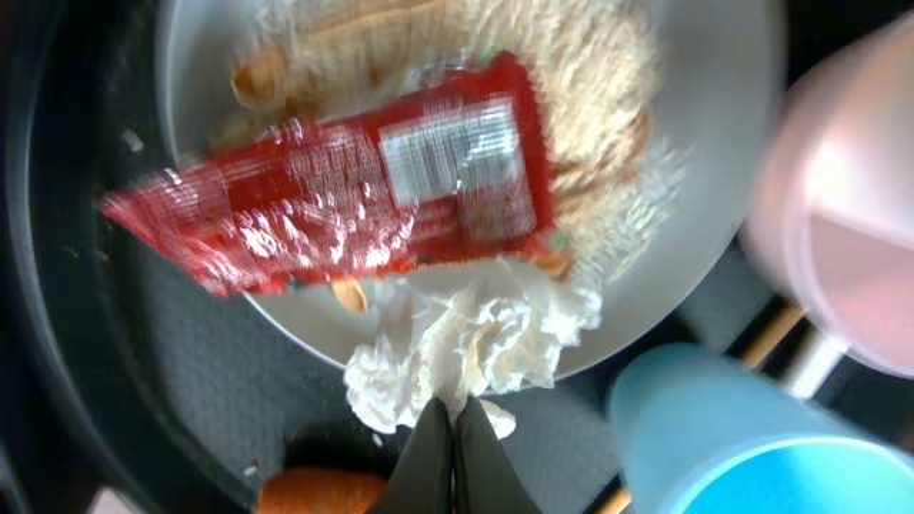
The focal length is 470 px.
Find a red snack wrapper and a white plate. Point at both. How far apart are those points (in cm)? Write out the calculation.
Red snack wrapper: at (402, 187), depth ≈ 11.3 cm
White plate: at (716, 106), depth ≈ 15.9 cm
Difference across the image ≈ 10.9 cm
Depth difference = 15.9 − 11.3 = 4.6 cm
Straight-line distance = √(difference across the image² + depth difference²) = √(10.9² + 4.6²) = 11.8 cm
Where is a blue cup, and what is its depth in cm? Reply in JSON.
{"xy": [734, 450], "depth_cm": 12.1}
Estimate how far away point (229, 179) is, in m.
0.118
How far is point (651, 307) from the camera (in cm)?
17.5
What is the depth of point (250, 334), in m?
0.173
